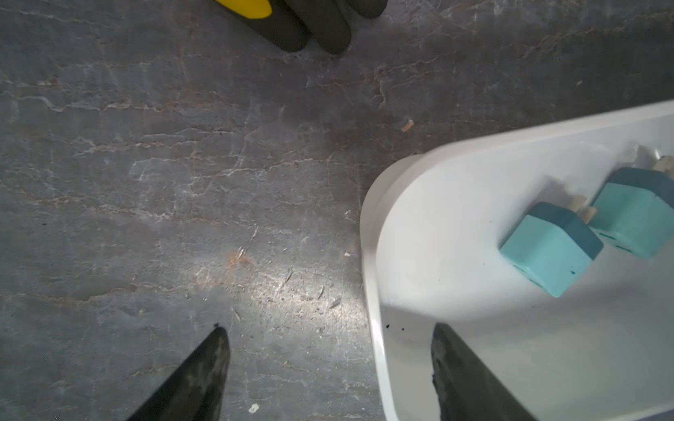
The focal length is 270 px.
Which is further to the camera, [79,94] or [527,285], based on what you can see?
[527,285]

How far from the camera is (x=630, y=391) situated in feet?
0.605

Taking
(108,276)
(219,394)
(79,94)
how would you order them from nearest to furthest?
1. (219,394)
2. (79,94)
3. (108,276)

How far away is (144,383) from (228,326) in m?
0.071

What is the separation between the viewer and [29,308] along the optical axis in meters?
0.169

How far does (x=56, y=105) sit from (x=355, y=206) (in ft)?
0.597

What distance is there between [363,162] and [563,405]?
189 millimetres

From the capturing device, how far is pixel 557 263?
0.183 m

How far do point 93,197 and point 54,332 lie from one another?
91mm

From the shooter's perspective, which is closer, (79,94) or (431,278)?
(79,94)

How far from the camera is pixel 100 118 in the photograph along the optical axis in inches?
5.90

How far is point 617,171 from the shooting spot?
0.194 meters

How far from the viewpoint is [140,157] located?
15.7 cm

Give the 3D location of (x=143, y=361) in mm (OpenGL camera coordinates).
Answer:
(-134, -97, -188)

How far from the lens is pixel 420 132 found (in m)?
0.178

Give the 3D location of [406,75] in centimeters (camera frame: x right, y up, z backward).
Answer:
(4.3, 7.9, -16.8)

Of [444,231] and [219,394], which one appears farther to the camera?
[444,231]

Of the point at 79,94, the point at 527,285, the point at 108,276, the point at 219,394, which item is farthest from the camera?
the point at 527,285

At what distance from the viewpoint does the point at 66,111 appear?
147mm

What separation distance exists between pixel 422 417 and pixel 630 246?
0.172 meters

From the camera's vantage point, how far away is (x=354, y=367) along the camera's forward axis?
212 millimetres

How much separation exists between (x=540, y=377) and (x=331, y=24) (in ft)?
0.833

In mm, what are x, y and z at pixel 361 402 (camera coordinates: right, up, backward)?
(18, -140, -221)
